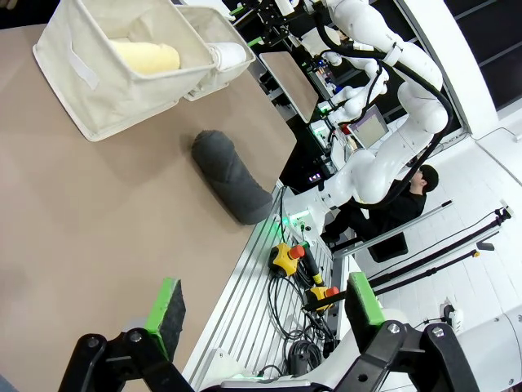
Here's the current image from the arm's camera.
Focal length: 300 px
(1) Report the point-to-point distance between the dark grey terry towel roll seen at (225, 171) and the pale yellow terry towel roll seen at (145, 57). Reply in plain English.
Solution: Estimated: 26.1 centimetres.
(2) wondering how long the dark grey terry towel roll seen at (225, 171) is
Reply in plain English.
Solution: I'd put the dark grey terry towel roll seen at (225, 171) at 20.8 centimetres.
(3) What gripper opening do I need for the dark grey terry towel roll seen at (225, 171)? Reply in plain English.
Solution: My estimate is 7.6 centimetres.
